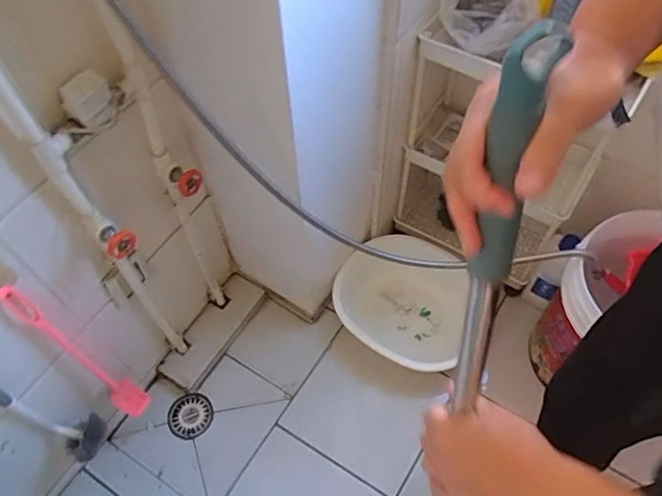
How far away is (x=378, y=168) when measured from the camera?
3.707 ft

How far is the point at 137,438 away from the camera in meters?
1.16

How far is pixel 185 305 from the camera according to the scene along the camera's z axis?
48.50 inches

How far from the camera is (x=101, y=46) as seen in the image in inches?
28.21

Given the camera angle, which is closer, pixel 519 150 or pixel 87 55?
pixel 519 150

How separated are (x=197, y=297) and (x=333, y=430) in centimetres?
44.5

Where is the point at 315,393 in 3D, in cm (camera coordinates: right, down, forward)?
(-3.7, 33.7, 120.1)

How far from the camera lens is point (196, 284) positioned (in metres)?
1.22

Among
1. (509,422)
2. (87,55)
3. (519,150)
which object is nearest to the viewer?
(519,150)

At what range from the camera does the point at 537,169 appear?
308mm

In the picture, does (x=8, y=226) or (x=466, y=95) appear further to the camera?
(x=466, y=95)

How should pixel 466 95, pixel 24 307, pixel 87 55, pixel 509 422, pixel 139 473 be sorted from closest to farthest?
pixel 509 422
pixel 87 55
pixel 24 307
pixel 139 473
pixel 466 95

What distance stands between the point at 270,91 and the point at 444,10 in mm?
309

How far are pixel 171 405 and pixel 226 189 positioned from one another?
51.9 cm

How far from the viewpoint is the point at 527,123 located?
308mm

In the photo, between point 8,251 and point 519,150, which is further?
point 8,251

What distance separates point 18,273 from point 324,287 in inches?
26.43

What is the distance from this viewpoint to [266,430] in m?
1.18

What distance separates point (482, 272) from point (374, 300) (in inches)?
38.17

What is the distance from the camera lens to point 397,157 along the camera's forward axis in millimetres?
1157

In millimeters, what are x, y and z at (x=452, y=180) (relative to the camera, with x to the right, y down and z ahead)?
(76, -42, 338)

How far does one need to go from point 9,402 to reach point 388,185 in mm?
842

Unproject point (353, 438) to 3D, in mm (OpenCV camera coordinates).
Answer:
(50, 424, 1153)
